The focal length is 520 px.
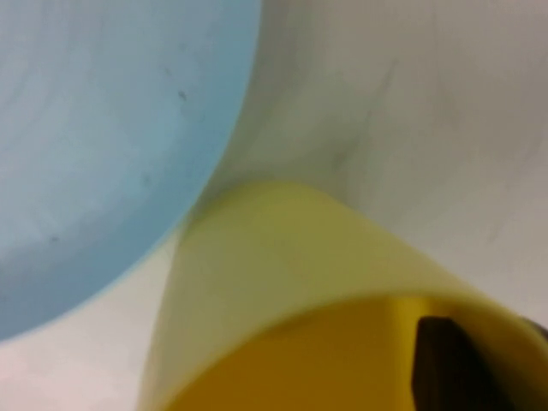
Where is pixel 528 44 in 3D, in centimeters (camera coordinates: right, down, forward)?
(8.7, -5.6, 17.3)

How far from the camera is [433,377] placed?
0.095 meters

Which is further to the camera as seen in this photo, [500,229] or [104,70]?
[500,229]

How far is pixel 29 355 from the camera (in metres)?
0.193

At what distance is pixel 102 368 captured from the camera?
0.200m

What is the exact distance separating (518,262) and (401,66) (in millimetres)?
95

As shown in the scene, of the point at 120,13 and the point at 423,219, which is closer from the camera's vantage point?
the point at 120,13

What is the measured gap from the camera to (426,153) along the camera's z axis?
183 mm

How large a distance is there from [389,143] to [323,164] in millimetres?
24

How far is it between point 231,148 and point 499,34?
9.5 centimetres

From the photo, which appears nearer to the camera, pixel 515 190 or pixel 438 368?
pixel 438 368

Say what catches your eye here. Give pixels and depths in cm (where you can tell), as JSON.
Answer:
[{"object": "cup", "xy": [282, 283]}, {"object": "plate", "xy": [104, 128], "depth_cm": 15.9}]

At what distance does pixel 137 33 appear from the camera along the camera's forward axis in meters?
0.153

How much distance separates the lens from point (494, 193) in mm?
193

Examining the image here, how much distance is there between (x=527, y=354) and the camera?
100mm

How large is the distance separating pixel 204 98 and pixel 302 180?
0.046 meters

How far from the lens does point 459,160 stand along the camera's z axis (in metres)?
0.186

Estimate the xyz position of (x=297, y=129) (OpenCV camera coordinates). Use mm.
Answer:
(10, -27, 174)
